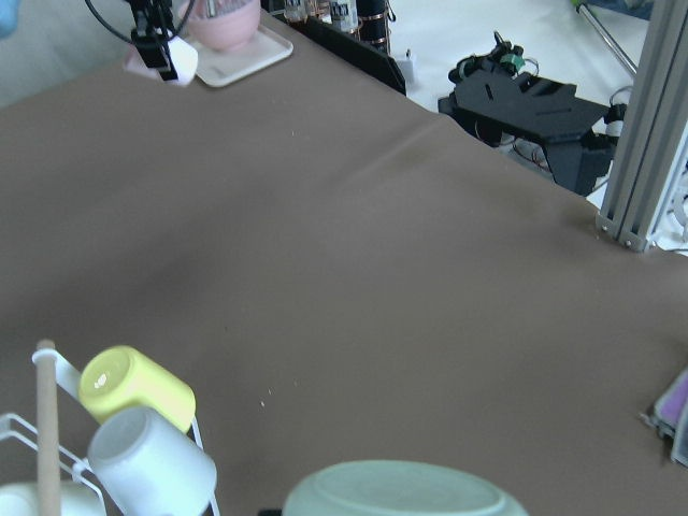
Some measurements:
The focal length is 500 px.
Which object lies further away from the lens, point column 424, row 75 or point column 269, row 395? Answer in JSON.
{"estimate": "point column 424, row 75"}
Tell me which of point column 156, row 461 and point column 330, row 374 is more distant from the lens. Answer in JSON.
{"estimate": "point column 330, row 374"}
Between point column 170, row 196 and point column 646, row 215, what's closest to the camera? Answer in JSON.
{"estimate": "point column 646, row 215"}
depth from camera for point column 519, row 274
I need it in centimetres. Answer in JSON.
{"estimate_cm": 60.5}
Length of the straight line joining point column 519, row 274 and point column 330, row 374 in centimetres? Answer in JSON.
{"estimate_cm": 25.9}
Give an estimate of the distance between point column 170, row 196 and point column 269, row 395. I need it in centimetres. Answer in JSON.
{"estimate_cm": 44.3}
